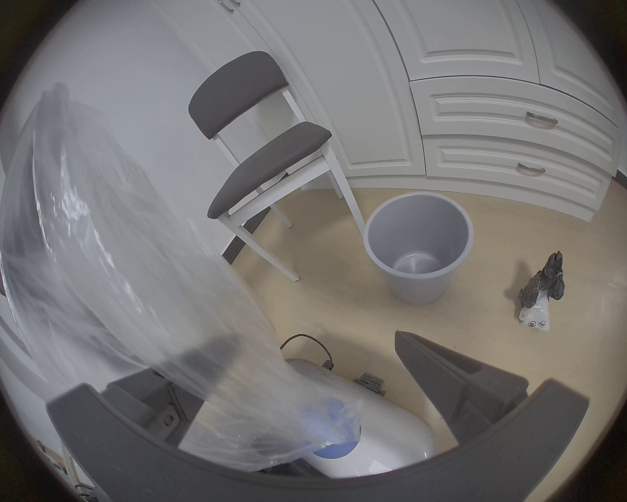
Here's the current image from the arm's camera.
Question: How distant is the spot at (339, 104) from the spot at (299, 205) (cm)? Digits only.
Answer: 63.9

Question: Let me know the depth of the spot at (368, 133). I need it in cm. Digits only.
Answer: 55.7

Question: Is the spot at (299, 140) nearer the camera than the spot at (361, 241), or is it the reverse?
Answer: spot at (299, 140)

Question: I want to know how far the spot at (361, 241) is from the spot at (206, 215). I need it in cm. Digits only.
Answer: 89.3

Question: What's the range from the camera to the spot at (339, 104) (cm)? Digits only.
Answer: 49.8

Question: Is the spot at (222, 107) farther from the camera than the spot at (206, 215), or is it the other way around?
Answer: spot at (206, 215)

